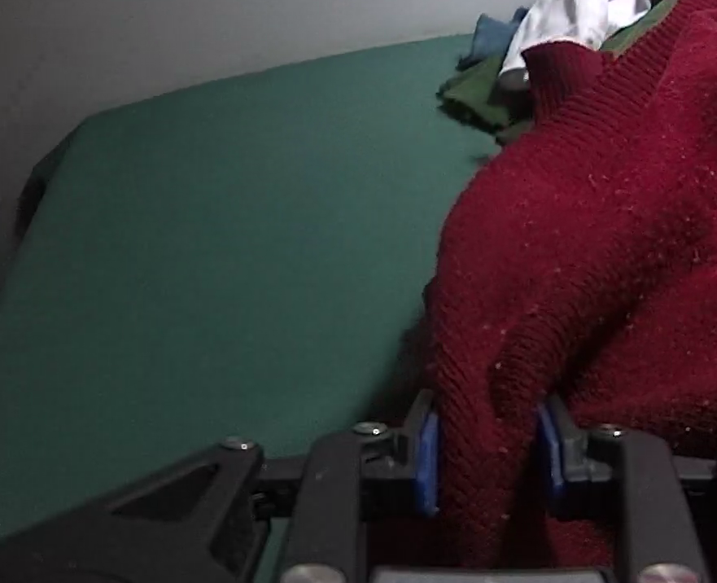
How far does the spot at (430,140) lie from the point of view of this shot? 44.2 centimetres
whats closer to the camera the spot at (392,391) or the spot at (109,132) the spot at (392,391)
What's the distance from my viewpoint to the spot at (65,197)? 47.8 centimetres
